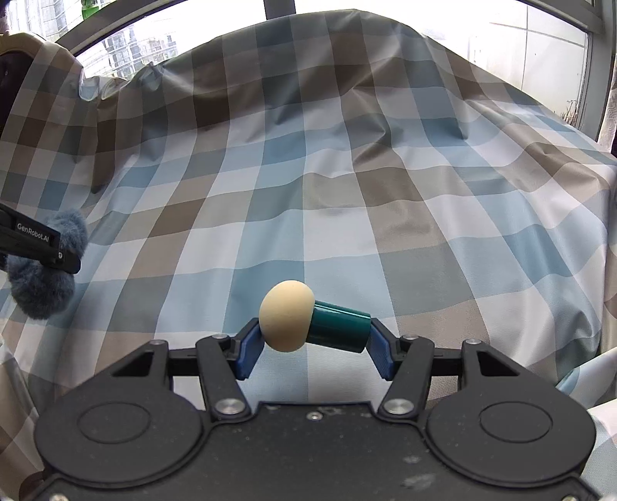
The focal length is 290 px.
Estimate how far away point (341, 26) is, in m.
0.381
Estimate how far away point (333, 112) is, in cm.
40.1
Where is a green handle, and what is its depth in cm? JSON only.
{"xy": [339, 327], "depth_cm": 13.3}
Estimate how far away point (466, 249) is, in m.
0.223
